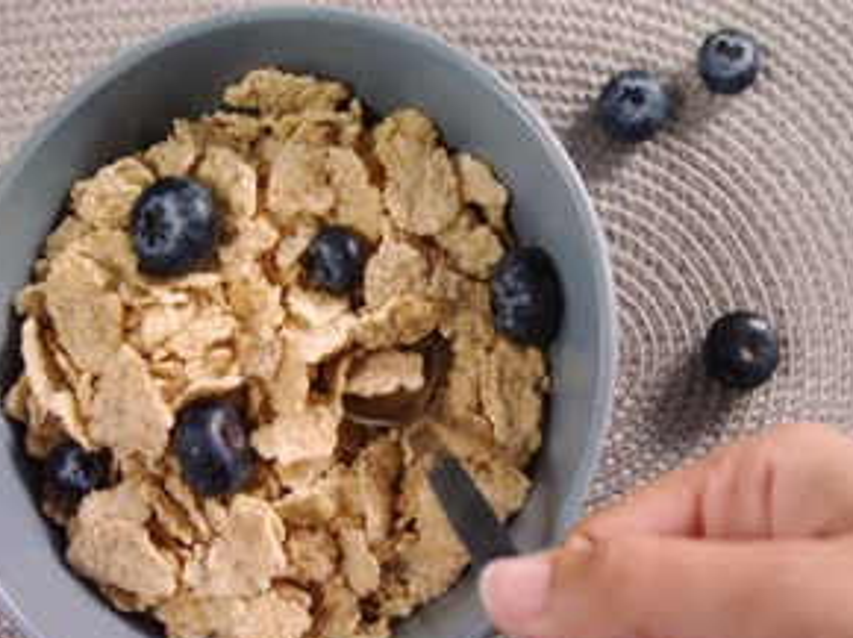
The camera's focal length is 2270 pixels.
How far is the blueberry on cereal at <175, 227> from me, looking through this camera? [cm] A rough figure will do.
approximately 47cm

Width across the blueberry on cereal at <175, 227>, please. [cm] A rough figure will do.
approximately 2cm

